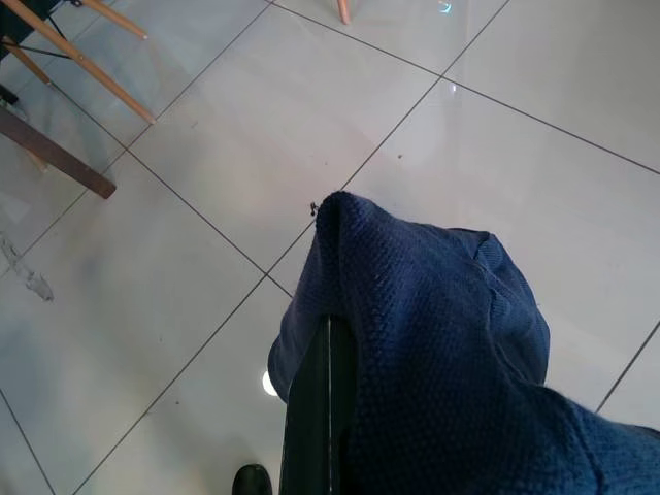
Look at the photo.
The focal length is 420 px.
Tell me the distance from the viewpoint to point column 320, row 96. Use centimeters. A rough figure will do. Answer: 103
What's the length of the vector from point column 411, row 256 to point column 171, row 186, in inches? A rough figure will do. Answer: 41
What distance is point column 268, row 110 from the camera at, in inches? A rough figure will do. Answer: 42
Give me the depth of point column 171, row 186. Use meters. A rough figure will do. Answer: 1.05
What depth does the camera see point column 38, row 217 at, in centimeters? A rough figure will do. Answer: 113
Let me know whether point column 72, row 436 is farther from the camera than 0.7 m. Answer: Yes
